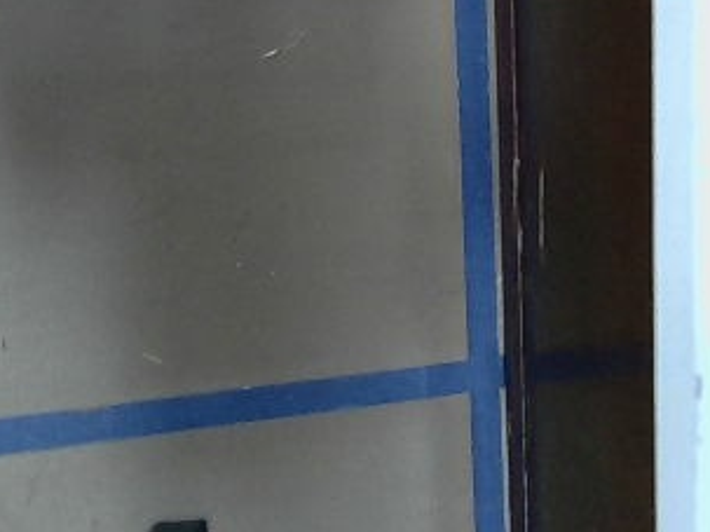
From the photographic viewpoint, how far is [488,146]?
0.321 m

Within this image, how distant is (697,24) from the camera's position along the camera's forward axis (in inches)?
6.09

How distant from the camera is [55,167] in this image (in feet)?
0.978

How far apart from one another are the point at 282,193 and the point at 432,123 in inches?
1.90

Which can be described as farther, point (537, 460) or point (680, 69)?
point (537, 460)

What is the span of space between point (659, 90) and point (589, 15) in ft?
0.327

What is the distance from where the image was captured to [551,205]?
28.8 centimetres

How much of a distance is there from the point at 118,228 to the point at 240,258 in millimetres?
34

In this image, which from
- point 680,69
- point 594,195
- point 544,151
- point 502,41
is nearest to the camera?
point 680,69

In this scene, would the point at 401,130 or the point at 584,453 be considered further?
the point at 401,130

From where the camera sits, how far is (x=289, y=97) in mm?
308

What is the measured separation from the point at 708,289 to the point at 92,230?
0.189m

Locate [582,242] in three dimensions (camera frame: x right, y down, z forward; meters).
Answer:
(0.057, -0.006, 0.273)

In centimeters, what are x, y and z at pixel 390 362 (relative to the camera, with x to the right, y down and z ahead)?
(1.1, 2.8, 32.7)

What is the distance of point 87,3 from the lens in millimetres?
293

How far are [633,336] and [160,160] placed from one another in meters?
0.136

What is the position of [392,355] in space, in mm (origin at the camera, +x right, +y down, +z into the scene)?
(11, 26, 327)

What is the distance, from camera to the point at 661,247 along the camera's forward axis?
0.547ft

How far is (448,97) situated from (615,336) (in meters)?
0.094

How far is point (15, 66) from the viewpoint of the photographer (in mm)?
292

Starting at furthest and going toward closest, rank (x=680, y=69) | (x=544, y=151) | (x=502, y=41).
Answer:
(x=502, y=41) > (x=544, y=151) > (x=680, y=69)

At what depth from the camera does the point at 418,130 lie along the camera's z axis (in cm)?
31.7

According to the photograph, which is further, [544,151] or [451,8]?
[451,8]
